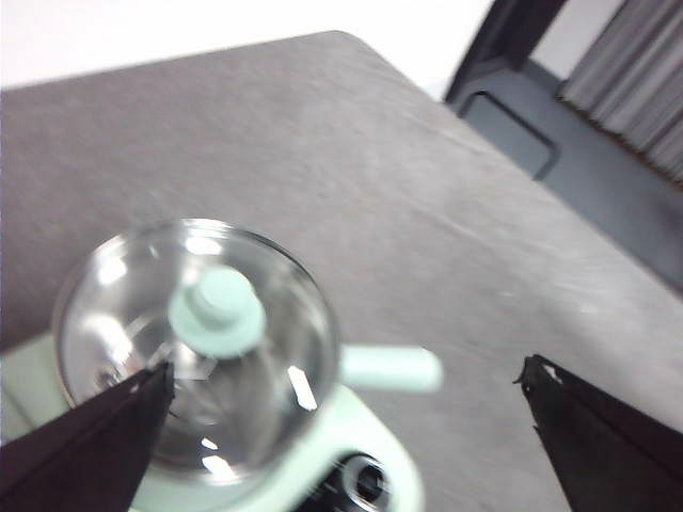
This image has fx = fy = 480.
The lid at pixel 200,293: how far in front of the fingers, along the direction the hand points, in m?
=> 0.124 meters.
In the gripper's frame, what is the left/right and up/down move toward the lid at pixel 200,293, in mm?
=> Left: 78 millimeters and down: 35 millimeters.
